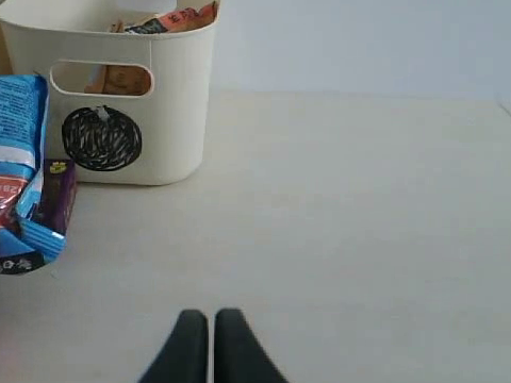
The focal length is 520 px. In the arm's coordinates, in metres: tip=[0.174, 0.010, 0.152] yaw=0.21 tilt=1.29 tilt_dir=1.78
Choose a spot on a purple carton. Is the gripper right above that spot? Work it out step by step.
Purple carton: pixel (59, 195)
Where the gripper would land: below the picture
Error right in the picture ≈ -0.119 m
Error up in the picture ≈ 0.258 m
Picture right, in the arm's axes = (cos(yaw), sin(yaw)) = (cos(0.21), sin(0.21)) = (0.978, 0.208)
Picture up, in the arm's axes = (-sin(yaw), cos(yaw)) = (-0.208, 0.978)
Move = error right · picture right + error up · picture up = -0.119 · (0.978, 0.208) + 0.258 · (-0.208, 0.978) = (-0.170, 0.228) m
Target = tip + move = (0.174, 0.010) + (-0.170, 0.228) = (0.004, 0.238) m
Length of the move = √((-0.170)² + 0.228²) = 0.284 m
Lined up (within 0.02 m)? 0.284 ≥ 0.02, so no
